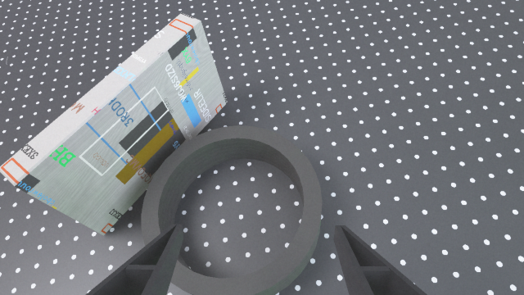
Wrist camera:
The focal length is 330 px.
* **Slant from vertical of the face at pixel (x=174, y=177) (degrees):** 1
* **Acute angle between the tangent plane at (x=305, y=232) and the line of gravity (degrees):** 90
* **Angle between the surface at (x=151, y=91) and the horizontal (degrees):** 90
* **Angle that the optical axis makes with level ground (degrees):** 58
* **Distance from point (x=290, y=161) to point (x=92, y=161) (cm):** 10
